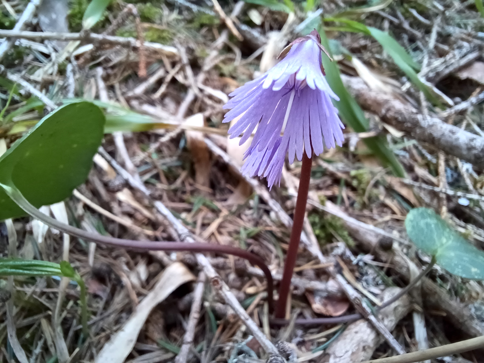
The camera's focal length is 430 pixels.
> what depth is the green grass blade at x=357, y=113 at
95 mm
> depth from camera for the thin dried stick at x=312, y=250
83 mm
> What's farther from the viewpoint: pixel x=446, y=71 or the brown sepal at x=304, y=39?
pixel x=446, y=71
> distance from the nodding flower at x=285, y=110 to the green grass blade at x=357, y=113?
42 mm
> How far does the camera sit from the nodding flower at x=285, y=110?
58 mm
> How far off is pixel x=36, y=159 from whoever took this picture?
70 mm
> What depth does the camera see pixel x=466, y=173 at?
92 mm
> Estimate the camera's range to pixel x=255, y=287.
82 mm
